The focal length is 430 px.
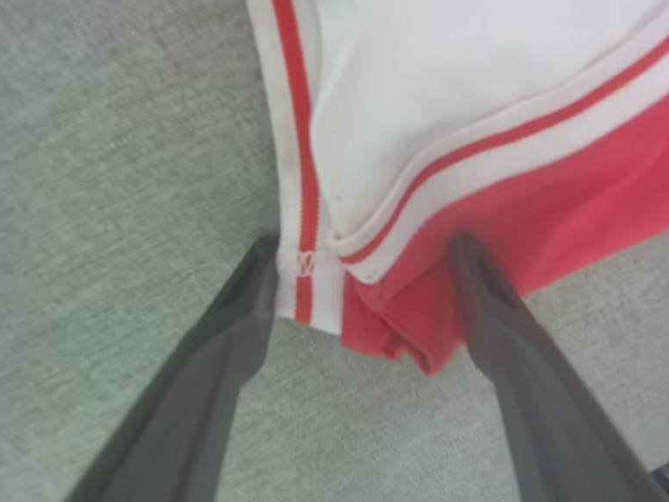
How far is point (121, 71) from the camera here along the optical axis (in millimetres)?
86

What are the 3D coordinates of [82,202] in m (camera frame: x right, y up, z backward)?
(-0.053, 0.010, -0.095)

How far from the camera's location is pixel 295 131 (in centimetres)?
8.9

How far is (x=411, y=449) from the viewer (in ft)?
0.44

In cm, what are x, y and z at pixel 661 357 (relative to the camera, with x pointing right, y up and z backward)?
(11.0, -3.7, -13.2)

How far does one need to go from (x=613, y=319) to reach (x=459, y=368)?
0.167 ft

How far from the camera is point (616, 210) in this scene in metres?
0.10

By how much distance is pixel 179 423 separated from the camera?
2.67 inches

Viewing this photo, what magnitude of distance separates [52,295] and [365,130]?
0.260ft

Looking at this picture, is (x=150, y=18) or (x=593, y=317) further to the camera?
(x=593, y=317)

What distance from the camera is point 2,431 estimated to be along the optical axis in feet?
0.38

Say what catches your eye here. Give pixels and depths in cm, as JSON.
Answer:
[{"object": "garment", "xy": [612, 137], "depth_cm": 9.2}]

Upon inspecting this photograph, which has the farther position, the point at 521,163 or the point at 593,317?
the point at 593,317

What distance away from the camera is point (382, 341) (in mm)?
110

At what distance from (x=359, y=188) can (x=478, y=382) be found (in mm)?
73

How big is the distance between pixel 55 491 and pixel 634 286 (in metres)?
0.17

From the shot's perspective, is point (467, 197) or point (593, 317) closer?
point (467, 197)

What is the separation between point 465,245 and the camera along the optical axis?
0.10 metres
